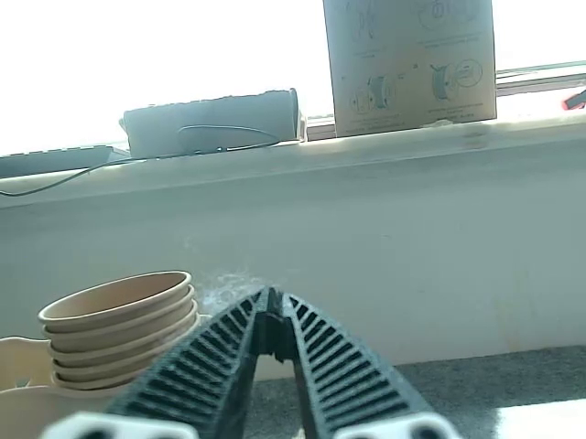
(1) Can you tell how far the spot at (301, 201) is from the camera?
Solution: 47.0 centimetres
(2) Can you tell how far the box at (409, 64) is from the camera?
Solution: 46.9 centimetres
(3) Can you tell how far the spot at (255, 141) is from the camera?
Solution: 44.7 centimetres
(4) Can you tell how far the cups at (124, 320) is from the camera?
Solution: 18.6 centimetres
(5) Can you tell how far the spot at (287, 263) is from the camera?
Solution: 47.9 centimetres
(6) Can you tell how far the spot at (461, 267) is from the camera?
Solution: 47.4 centimetres
